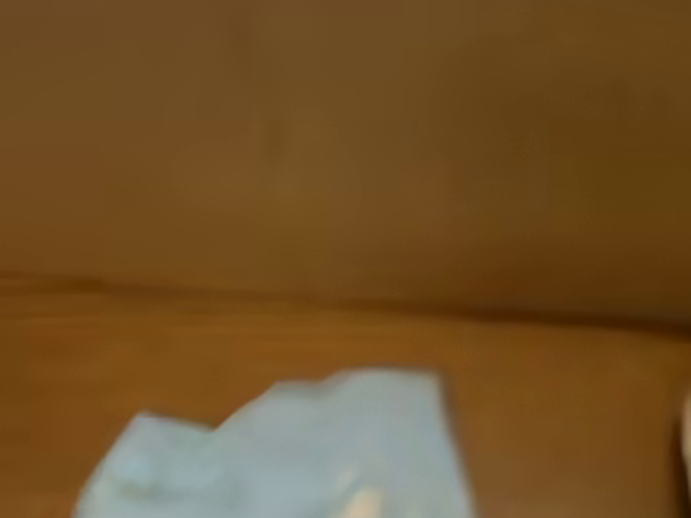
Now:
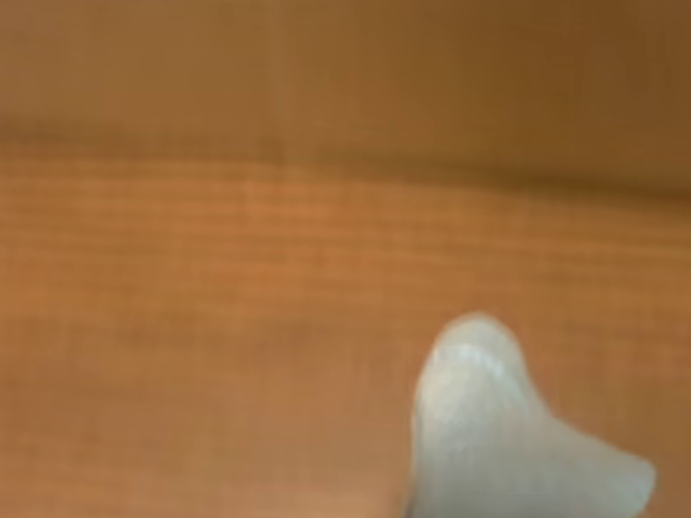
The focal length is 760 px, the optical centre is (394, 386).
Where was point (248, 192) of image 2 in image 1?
[289, 323]
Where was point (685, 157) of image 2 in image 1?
[572, 294]
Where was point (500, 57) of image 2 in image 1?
[446, 244]
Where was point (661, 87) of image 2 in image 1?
[546, 258]
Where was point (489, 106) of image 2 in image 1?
[443, 269]
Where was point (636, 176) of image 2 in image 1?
[544, 306]
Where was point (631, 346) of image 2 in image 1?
[543, 417]
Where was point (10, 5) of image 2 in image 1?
[148, 221]
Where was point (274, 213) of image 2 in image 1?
[307, 337]
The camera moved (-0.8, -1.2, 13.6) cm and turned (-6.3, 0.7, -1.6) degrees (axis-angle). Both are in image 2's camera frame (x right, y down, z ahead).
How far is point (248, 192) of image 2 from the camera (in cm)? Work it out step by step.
Match in image 1: (289, 323)
Lens distortion: small
Corrected for the turn = (289, 323) rotated by (6.3, -0.7, 1.6) degrees = (281, 234)
Disparity in y = 234 - 192 = 42 px
Pixels from centre = 234 - 386 = -152 px
Depth = (focal length * move down - pixels from centre * move ahead) / disparity = (760 * (-1.2) - (-152) * 13.6) / 42 = (-912 - (-2067.2)) / 42 = 1155.2 / 42 = 27.5 cm
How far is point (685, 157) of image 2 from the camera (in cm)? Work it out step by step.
Match in image 1: (572, 294)
Lens distortion: small
Corrected for the turn = (572, 294) rotated by (6.3, -0.7, 1.6) degrees = (569, 213)
Disparity in x = 569 - 685 = -116 px
Pixels from centre = 569 - 394 = 175 px
Depth = (focal length * move right - pixels from centre * move ahead) / disparity = (760 * (-0.8) - 175 * 13.6) / (-116) = (-608 - 2380) / (-116) = -2988 / (-116) = 25.8 cm
